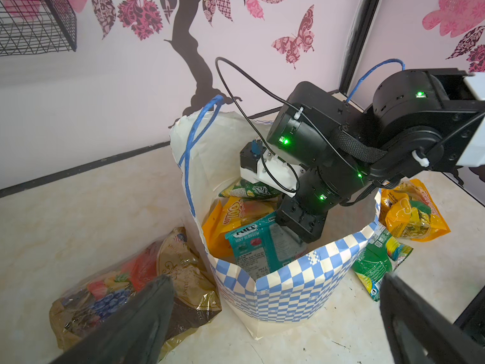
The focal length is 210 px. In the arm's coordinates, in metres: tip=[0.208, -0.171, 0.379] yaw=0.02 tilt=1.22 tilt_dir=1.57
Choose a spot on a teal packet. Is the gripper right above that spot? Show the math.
Teal packet: at (267, 247)
Where the gripper would land: (259, 357)
Offset right in the picture ≈ 0.007 m
Offset up in the picture ≈ 0.126 m
Picture right, in the arm's axes = (cos(yaw), sin(yaw)) = (cos(0.02), sin(0.02)) = (1.000, 0.020)
Picture up, in the arm's axes = (-sin(yaw), cos(yaw)) = (-0.020, 1.000)
Move = offset right × picture right + offset up × picture up = 0.007 × (1.000, 0.020) + 0.126 × (-0.020, 1.000) = (0.004, 0.126) m
Target = tip + move = (0.208, -0.171) + (0.004, 0.126) = (0.212, -0.045) m
Length of the move = √(0.004² + 0.126²) = 0.126 m
Lined up (within 0.02 m)? 0.126 ≥ 0.02, so no
